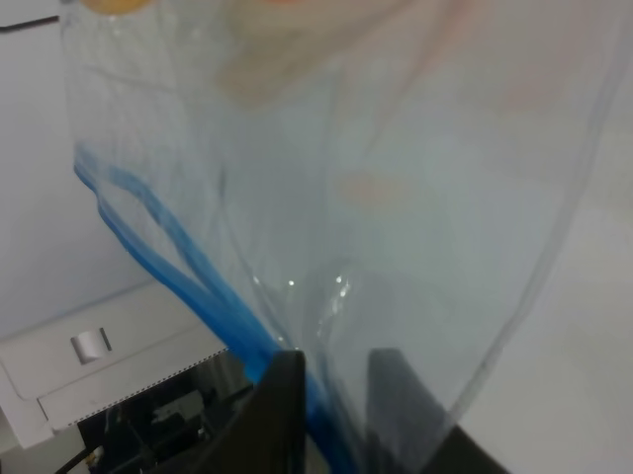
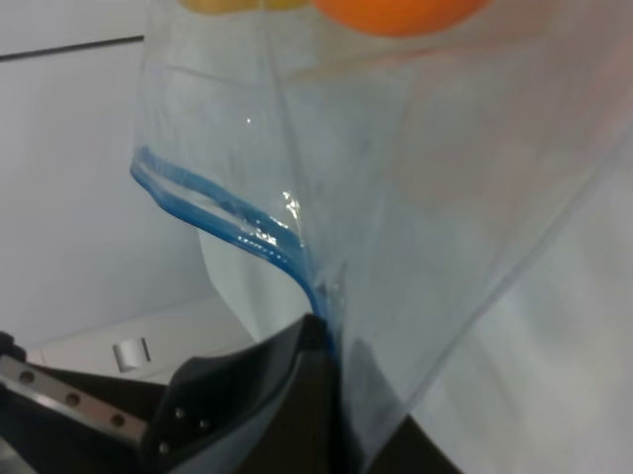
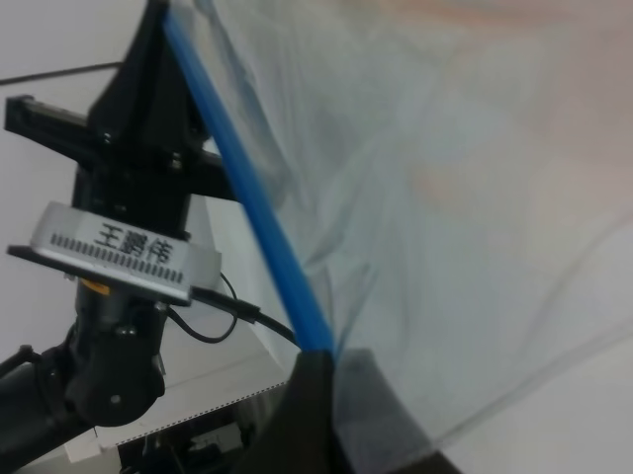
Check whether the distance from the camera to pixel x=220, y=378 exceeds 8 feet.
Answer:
no
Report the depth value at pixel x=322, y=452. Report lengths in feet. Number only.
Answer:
0.3
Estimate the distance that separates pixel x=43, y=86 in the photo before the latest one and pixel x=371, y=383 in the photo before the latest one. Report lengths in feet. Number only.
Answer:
2.1
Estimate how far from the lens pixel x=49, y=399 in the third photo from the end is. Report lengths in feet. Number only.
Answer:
4.1
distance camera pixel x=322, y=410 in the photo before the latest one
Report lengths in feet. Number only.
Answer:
0.3
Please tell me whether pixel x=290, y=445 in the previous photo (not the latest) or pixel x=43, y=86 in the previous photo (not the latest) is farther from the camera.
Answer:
pixel x=43, y=86 in the previous photo (not the latest)
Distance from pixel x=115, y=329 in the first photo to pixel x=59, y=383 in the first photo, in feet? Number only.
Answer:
0.5
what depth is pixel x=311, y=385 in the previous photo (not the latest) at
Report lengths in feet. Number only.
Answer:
0.3
